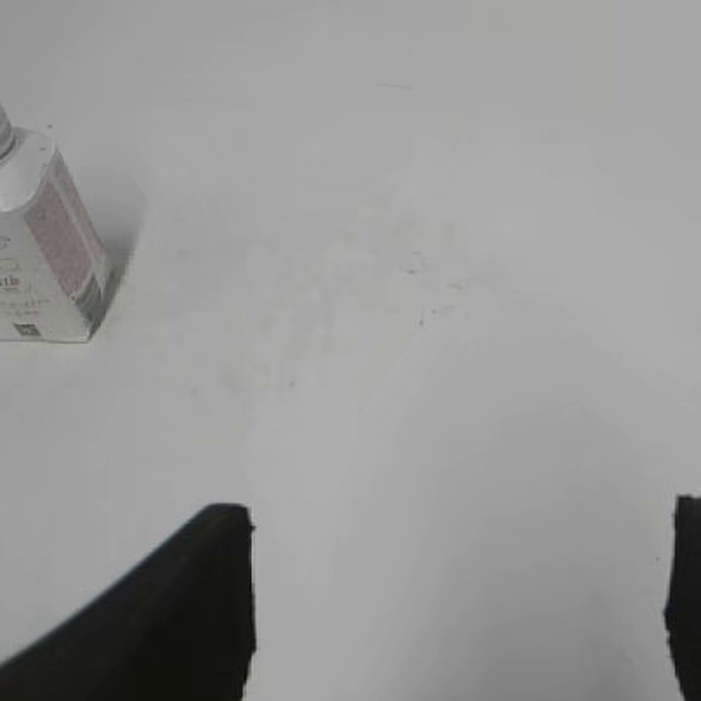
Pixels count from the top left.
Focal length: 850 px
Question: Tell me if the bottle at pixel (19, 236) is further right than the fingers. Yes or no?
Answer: No

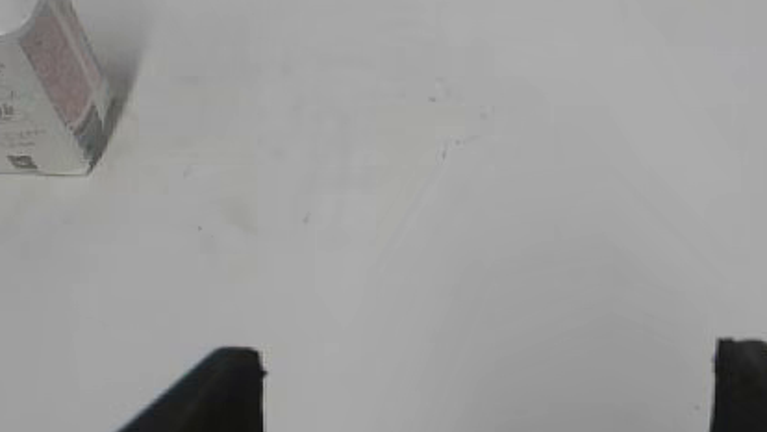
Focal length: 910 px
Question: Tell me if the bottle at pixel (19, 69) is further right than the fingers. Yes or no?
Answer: No

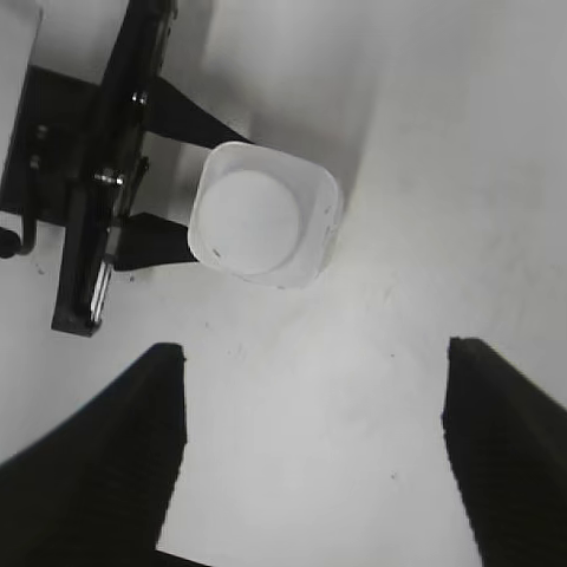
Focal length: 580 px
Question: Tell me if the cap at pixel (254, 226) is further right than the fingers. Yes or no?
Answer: No

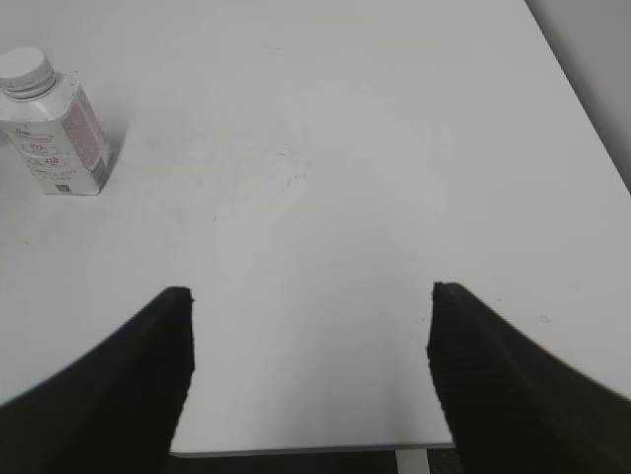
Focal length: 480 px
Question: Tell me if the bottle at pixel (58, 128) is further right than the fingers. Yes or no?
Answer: No

